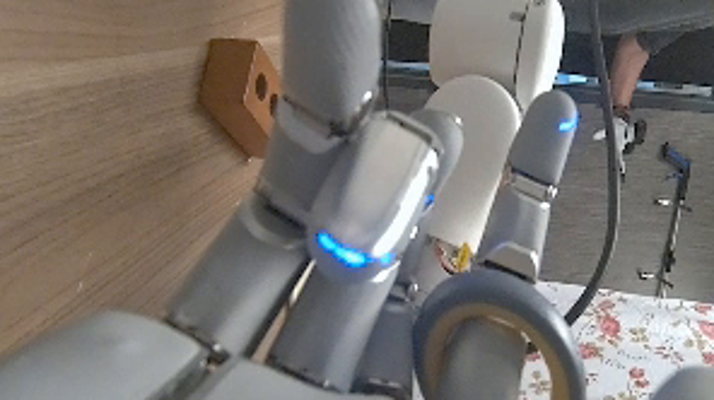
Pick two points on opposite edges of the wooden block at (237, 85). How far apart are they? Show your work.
Real size ≈ 8.0 cm
Endpoints: (229, 140), (245, 40)
Apparent size = √((245 − 229)² + (140 − 40)²) = 101 px
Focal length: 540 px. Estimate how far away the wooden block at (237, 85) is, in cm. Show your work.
Depth = focal length × real size / apparent size = 540 × 8.0 / 101 = 42.8 cm
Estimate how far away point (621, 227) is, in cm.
212.6
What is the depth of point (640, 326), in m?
1.225
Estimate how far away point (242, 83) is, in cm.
43.0
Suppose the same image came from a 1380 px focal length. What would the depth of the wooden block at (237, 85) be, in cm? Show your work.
Depth = focal length × real size / apparent size = 1380 × 8.0 / 101 = 109.3 cm
